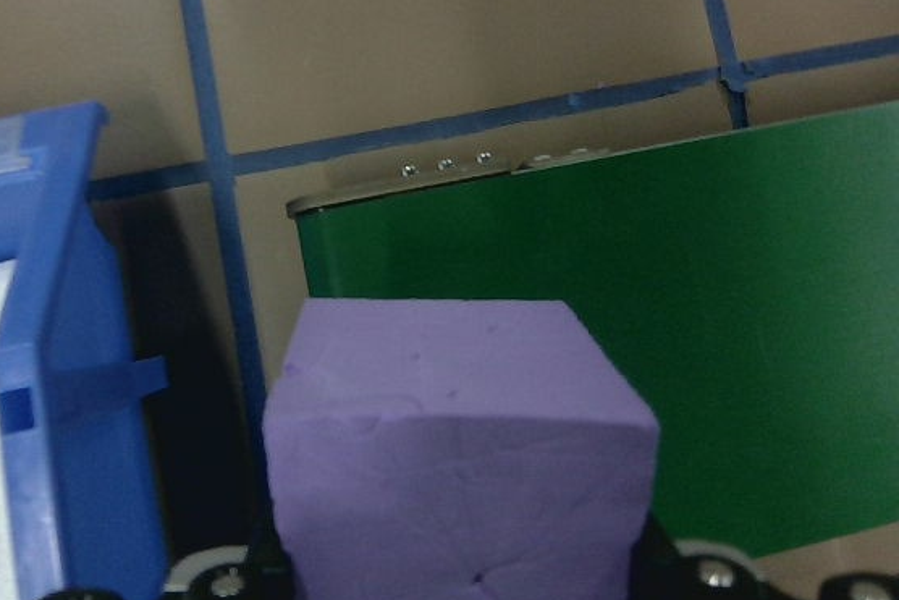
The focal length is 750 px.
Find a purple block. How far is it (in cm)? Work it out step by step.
Position in the image: (463, 447)
Edge pixels: (269, 460), (654, 460)
Apparent size = 654 - 269 = 385 px
Actual size ≈ 6.6 cm
Depth = focal length · actual size / apparent size = 750 · 6.6 / 385 = 12.9 cm
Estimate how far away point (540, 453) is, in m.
0.127
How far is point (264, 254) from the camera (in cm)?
33.1
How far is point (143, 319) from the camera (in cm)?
32.4
